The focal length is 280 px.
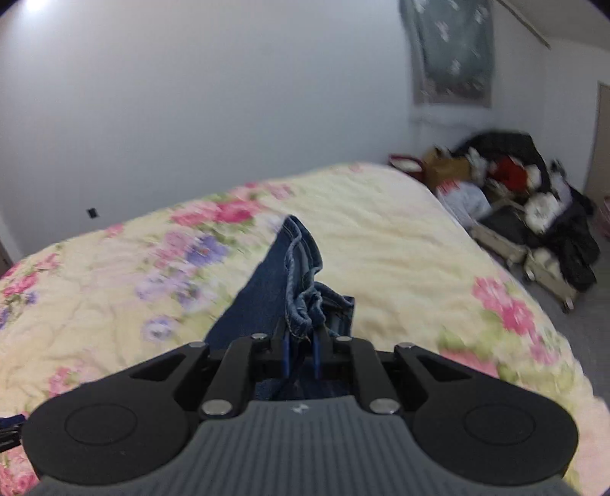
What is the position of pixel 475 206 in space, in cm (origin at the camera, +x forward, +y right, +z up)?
(154.0, 109.3, 31.3)

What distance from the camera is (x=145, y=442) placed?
4.1cm

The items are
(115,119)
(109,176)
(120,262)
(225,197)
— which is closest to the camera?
(120,262)

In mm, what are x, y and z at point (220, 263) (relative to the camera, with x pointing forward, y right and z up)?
(575, -166, -15)

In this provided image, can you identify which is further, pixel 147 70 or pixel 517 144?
pixel 517 144

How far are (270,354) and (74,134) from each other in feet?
7.489

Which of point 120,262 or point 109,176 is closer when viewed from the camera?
point 120,262

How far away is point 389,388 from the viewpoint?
0.209ft

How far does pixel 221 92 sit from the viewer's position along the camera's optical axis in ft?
4.958

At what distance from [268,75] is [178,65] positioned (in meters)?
0.576

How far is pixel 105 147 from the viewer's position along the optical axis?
5.078 ft

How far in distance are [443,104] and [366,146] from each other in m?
0.723

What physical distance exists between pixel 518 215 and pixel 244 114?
1.796 meters

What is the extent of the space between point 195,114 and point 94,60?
0.901 m

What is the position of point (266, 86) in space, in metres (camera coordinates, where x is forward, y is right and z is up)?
(1.535, -0.218, 1.046)

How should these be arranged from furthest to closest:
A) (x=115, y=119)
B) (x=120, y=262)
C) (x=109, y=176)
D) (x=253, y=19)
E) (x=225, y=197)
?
(x=109, y=176)
(x=115, y=119)
(x=253, y=19)
(x=225, y=197)
(x=120, y=262)

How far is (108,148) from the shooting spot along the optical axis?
1.557 metres

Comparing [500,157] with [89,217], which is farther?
[89,217]

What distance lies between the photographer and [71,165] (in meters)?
1.539

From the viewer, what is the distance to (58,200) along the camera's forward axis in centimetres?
166.7

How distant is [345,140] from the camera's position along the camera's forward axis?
182.6cm

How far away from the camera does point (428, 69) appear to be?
1572 millimetres

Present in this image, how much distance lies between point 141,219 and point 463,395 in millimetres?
963
